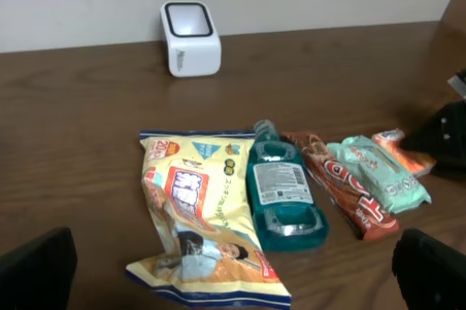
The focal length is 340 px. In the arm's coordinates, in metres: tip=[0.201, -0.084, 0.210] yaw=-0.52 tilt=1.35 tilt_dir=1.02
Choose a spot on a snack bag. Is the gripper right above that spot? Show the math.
Snack bag: at (373, 222)
Going straight down, the gripper lands: below the image
Gap right in the image: about 0.181 m
Gap up in the image: about 0.166 m
Image right, in the arm's axes = (cos(yaw), sin(yaw)) = (cos(-0.52), sin(-0.52)) = (0.868, -0.497)
Image up, in the arm's axes = (-sin(yaw), cos(yaw)) = (0.497, 0.868)
Move = gap right * image right + gap up * image up = 0.181 * (0.868, -0.497) + 0.166 * (0.497, 0.868) = (0.240, 0.054) m
Goal = tip + move = (0.201, -0.084) + (0.240, 0.054) = (0.441, -0.030) m
Length of the move = sqrt(0.240^2 + 0.054^2) = 0.246 m
Lined up (within 0.02 m)? 0.246 >= 0.02, so no
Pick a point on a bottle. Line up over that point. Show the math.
Bottle: at (291, 226)
Going straight down, the gripper lands: below the image
Gap right in the image: about 0.082 m
Gap up in the image: about 0.143 m
Image right, in the arm's axes = (cos(yaw), sin(yaw)) = (cos(-0.52), sin(-0.52)) = (0.868, -0.497)
Image up, in the arm's axes = (-sin(yaw), cos(yaw)) = (0.497, 0.868)
Move = gap right * image right + gap up * image up = 0.082 * (0.868, -0.497) + 0.143 * (0.497, 0.868) = (0.142, 0.083) m
Goal = tip + move = (0.201, -0.084) + (0.142, 0.083) = (0.343, -0.001) m
Length of the move = sqrt(0.142^2 + 0.083^2) = 0.164 m
Lined up to begin with (within 0.02 m)? 0.164 >= 0.02, so no
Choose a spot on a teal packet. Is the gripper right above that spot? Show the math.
Teal packet: at (386, 178)
Going straight down, the gripper lands: below the image
Gap right in the image: about 0.212 m
Gap up in the image: about 0.224 m
Image right, in the arm's axes = (cos(yaw), sin(yaw)) = (cos(-0.52), sin(-0.52)) = (0.868, -0.497)
Image up, in the arm's axes = (-sin(yaw), cos(yaw)) = (0.497, 0.868)
Move = gap right * image right + gap up * image up = 0.212 * (0.868, -0.497) + 0.224 * (0.497, 0.868) = (0.295, 0.089) m
Goal = tip + move = (0.201, -0.084) + (0.295, 0.089) = (0.496, 0.005) m
Length of the move = sqrt(0.295^2 + 0.089^2) = 0.308 m
Lined up (within 0.02 m)? 0.308 >= 0.02, so no
